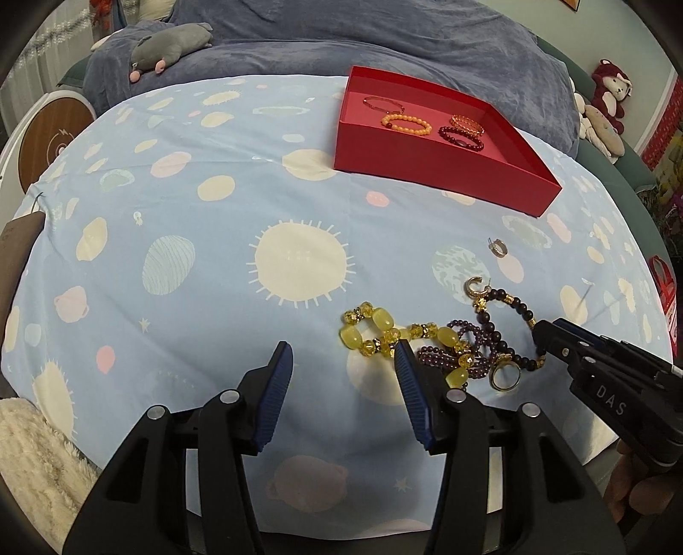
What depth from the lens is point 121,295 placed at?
0.444 ft

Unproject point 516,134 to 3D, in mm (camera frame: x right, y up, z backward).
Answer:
(241, 198, -264)

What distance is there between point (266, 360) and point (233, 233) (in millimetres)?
93

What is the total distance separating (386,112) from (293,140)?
15.7 cm

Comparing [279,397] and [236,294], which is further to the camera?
[236,294]

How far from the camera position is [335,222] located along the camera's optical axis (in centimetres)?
18.9

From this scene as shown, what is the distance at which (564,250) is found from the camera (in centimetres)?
21.8

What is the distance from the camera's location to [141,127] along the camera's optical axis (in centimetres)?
25.4

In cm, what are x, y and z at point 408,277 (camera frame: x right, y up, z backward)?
(4.4, 0.0, -17.2)

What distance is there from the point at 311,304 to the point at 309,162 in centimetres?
14.1

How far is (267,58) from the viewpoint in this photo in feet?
2.089

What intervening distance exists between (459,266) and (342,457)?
0.150 meters

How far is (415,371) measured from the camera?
92 millimetres

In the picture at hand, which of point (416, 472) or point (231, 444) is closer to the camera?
point (231, 444)

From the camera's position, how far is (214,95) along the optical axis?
31.2 centimetres

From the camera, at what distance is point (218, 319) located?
14.0 centimetres

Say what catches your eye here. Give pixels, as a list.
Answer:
- gold ring (505, 375)
- yellow bead bracelet (383, 333)

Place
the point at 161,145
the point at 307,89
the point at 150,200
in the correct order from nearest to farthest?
the point at 150,200 → the point at 161,145 → the point at 307,89
